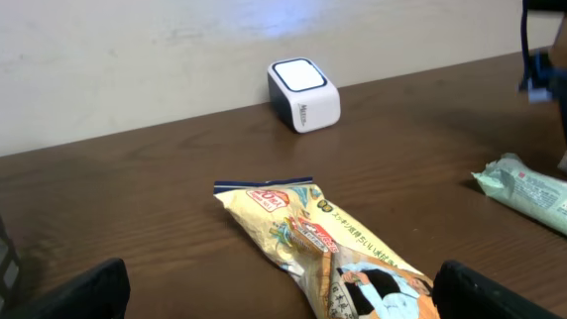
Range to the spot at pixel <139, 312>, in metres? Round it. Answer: 0.27 metres.
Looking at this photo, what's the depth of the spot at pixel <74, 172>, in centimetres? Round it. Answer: 46 centimetres.
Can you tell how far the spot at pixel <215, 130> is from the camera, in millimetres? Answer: 549 millimetres.
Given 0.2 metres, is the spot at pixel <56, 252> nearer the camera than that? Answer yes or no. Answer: No.
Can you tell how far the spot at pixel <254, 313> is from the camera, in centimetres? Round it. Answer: 26 centimetres.
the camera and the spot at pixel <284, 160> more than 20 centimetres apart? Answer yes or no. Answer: Yes.
